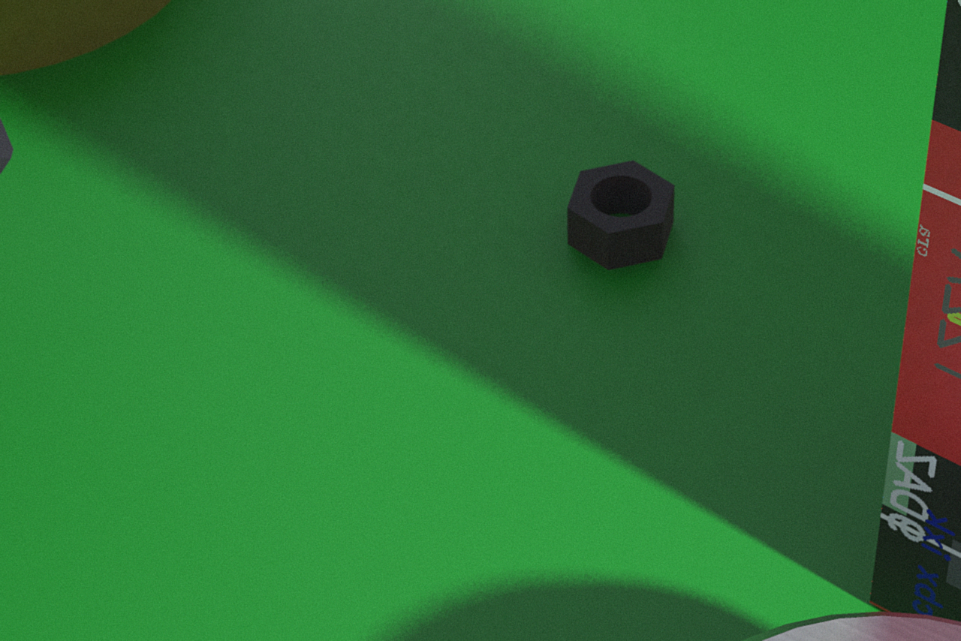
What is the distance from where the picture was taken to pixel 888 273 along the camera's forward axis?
472 mm

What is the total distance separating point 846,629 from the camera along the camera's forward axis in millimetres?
366

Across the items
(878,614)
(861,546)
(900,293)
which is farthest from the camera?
(900,293)

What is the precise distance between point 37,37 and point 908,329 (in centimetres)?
23.2

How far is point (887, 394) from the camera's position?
0.449 metres

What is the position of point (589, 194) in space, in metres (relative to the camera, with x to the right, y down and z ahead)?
(0.022, -0.025, 0.476)

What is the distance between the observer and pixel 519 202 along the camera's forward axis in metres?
0.490

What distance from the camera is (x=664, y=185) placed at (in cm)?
47.7

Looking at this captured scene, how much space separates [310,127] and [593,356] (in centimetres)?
9.0

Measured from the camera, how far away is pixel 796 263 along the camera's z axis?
47.5 centimetres

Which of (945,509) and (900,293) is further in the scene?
(900,293)

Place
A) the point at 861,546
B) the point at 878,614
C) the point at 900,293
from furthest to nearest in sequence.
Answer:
1. the point at 900,293
2. the point at 861,546
3. the point at 878,614

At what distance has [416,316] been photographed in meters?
0.467

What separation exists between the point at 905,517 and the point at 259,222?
0.517 ft

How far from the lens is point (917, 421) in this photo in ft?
1.237

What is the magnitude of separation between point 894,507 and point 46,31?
226mm

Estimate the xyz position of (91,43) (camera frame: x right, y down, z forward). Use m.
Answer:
(-0.085, -0.061, 0.528)

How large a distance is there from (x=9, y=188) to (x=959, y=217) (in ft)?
0.743

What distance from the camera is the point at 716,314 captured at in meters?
0.465

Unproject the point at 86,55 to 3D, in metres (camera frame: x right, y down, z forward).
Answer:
(-0.086, -0.058, 0.529)

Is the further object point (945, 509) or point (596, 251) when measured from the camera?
point (596, 251)

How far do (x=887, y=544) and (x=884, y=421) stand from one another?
48 mm
